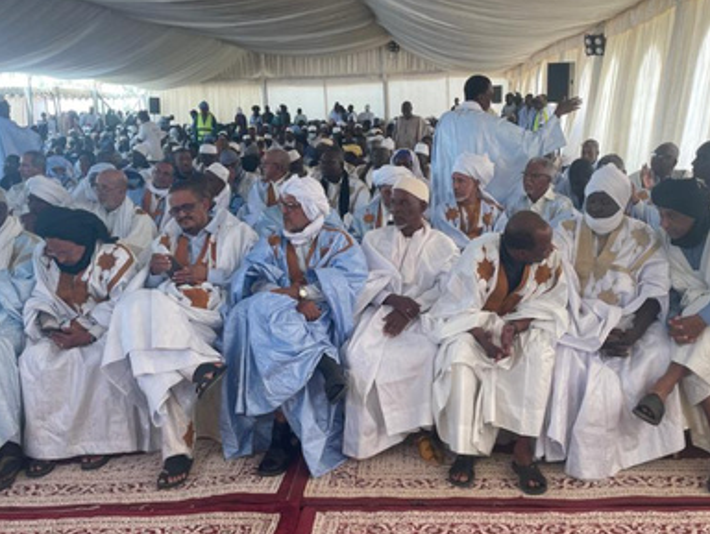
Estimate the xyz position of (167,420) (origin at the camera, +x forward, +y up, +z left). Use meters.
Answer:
(3.52, -0.70, 0.86)

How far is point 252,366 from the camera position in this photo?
143 inches

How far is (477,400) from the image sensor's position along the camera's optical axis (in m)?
3.43

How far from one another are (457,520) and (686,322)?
1.34m

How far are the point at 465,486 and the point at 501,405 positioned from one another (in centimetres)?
40

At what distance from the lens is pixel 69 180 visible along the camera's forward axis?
26.9 feet

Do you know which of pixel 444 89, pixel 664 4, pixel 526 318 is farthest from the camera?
pixel 444 89

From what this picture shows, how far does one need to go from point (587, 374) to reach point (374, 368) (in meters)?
0.97

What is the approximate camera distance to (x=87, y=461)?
12.2 ft

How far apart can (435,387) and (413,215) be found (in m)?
0.93

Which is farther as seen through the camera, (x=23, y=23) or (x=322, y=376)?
(x=23, y=23)

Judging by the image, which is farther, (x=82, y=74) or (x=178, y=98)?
(x=178, y=98)

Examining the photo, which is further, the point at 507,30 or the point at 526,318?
the point at 507,30

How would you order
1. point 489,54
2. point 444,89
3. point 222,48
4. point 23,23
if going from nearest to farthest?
point 23,23, point 489,54, point 222,48, point 444,89

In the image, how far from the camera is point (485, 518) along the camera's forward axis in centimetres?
302

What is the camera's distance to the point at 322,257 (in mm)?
3887

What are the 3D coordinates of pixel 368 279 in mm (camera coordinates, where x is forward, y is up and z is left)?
(3846, -67, -71)

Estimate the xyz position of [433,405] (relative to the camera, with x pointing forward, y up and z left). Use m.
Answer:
(3.55, -0.65, -0.37)

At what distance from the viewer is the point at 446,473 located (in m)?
3.45

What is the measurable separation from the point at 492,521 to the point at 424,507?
302mm

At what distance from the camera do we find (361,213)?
5046mm

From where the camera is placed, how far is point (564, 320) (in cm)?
347

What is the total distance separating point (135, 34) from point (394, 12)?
15.4ft
